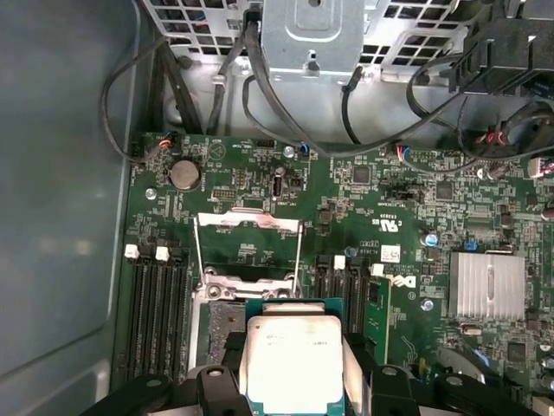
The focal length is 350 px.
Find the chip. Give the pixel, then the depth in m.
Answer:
[294, 356], 0.153 m

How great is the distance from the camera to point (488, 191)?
9.32 inches

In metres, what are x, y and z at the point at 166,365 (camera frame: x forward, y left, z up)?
(0.231, 0.073, -0.104)

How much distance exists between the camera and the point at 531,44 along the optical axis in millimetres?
168

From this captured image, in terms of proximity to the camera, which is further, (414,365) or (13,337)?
(414,365)

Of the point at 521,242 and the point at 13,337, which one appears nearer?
the point at 13,337

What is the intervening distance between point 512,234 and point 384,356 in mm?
126

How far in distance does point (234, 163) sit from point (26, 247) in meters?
0.13

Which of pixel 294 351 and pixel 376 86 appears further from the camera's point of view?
pixel 376 86

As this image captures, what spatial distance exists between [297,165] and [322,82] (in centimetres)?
7.7

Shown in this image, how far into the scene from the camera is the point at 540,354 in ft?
0.75

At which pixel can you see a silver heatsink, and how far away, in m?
(487, 284), 0.222 m

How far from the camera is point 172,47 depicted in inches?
9.71

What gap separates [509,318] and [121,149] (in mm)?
285

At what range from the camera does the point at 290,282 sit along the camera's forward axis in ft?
0.74

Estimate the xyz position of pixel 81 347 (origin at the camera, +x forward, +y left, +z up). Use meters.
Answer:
(0.200, 0.113, -0.079)

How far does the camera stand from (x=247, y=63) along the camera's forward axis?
0.26 metres

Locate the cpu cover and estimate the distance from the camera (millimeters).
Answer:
(248,220), 237 millimeters

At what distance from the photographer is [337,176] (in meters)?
0.24

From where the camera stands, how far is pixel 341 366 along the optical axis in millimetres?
153
